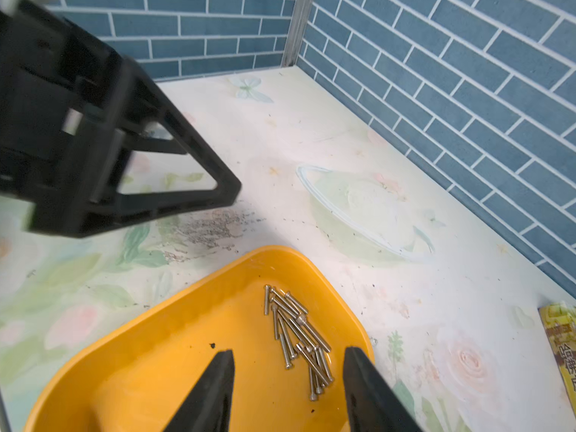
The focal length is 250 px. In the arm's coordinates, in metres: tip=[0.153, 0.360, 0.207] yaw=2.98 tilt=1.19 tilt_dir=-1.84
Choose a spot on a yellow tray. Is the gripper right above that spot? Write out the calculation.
Yellow tray: at (123, 385)
Spot straight below the gripper: (230, 413)
Offset right in the image ~ -0.098 m
Offset up in the image ~ 0.015 m
Image right, in the arm's axes = (cos(yaw), sin(yaw)) = (cos(2.98), sin(2.98)) = (-0.987, 0.161)
Image up, in the arm's axes = (-sin(yaw), cos(yaw)) = (-0.161, -0.987)
Move = offset right * image right + offset up * image up = -0.098 * (-0.987, 0.161) + 0.015 * (-0.161, -0.987) = (0.094, -0.031) m
Target = tip + move = (0.153, 0.360) + (0.094, -0.031) = (0.247, 0.329) m
Length of the move = sqrt(0.094**2 + (-0.031)**2) = 0.099 m
Lined up (within 0.02 m)? 0.099 >= 0.02, so no
